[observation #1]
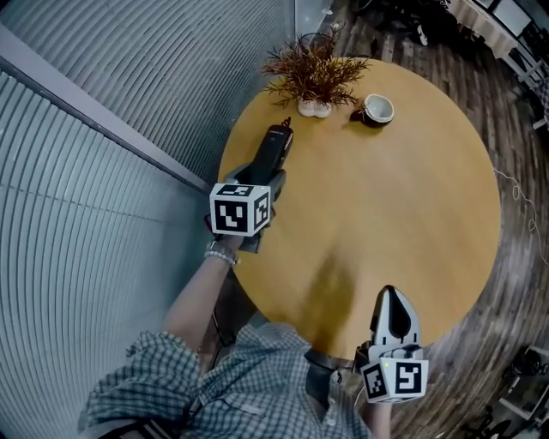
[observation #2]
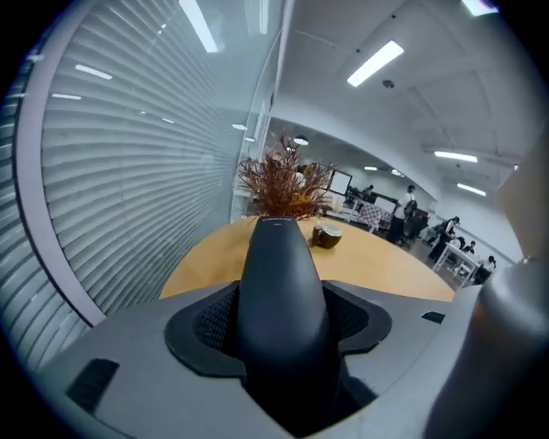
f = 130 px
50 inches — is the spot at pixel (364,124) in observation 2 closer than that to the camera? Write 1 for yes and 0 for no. 0
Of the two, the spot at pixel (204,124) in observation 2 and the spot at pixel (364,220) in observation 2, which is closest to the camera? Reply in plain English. The spot at pixel (204,124) in observation 2, I think.
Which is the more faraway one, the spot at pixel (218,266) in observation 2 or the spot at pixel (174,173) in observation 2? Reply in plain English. I'd go with the spot at pixel (174,173) in observation 2.
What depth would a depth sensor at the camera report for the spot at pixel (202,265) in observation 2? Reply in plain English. The camera is 9.0 inches from the spot at pixel (202,265) in observation 2.
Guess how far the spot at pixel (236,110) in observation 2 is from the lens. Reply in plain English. Roughly 24.1 inches from the viewpoint.
